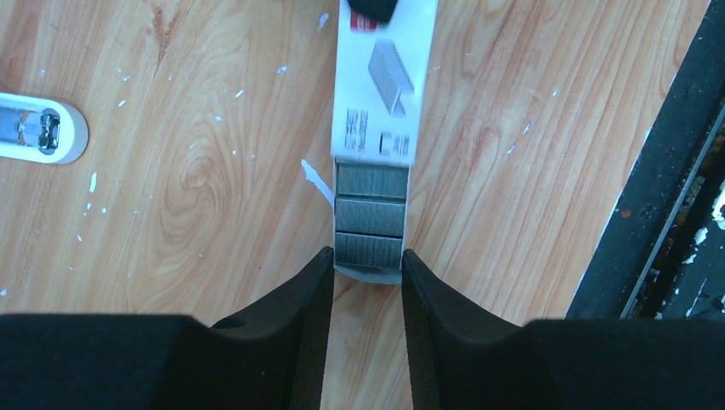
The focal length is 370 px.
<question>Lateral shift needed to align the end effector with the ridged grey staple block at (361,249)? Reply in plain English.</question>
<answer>Around 0.2 cm to the left.</answer>
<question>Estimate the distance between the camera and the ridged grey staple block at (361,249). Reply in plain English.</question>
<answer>Around 14.0 cm.</answer>
